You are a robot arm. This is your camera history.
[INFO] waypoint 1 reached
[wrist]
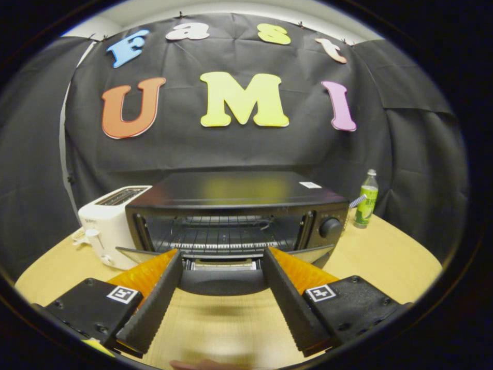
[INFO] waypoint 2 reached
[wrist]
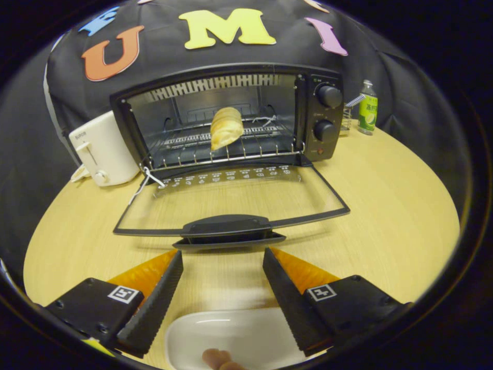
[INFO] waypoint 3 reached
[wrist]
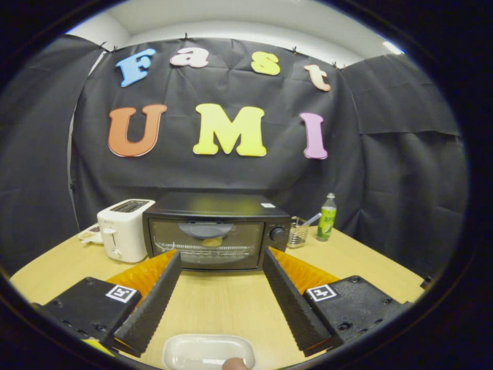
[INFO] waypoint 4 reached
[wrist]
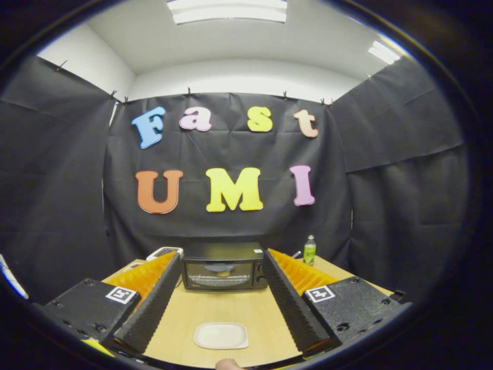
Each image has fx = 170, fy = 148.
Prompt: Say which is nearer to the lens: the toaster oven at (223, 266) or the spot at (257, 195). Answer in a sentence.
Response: That would be the toaster oven at (223, 266).

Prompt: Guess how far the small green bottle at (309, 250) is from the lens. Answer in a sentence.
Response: It's 76.4 cm away.

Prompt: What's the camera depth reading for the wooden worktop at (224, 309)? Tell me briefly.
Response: 43.2 cm, roughly.

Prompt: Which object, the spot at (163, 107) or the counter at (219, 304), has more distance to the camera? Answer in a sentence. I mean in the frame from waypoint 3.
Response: That would be the spot at (163, 107).

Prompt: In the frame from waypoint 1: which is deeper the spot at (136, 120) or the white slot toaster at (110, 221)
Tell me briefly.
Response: the spot at (136, 120)

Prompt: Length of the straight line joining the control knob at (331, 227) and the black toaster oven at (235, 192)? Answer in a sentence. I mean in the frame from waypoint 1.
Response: The distance is about 15.7 cm.

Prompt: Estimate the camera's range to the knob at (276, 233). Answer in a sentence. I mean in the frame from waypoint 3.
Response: Its depth is about 36.1 cm.

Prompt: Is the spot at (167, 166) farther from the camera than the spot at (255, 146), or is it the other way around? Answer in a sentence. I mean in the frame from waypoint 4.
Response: It would be the spot at (255, 146).

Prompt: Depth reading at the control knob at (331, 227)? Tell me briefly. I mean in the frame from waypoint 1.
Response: 21.8 cm from the camera.

